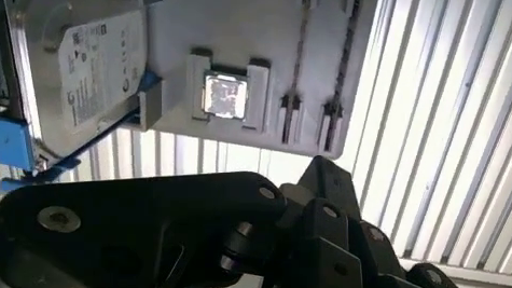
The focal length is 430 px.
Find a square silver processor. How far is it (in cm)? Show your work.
Position in the image: (225, 95)
Edge pixels: (223, 118), (227, 75)
Size in pixels = √((227 − 223)² + (118 − 75)²) = 43 px
Real size ≈ 3.5 cm
Depth = focal length × real size ÷ size in pixels = 430 × 3.5 ÷ 43 = 35.0 cm
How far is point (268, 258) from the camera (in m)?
0.11
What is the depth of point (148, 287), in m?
0.07
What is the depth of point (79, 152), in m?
0.27
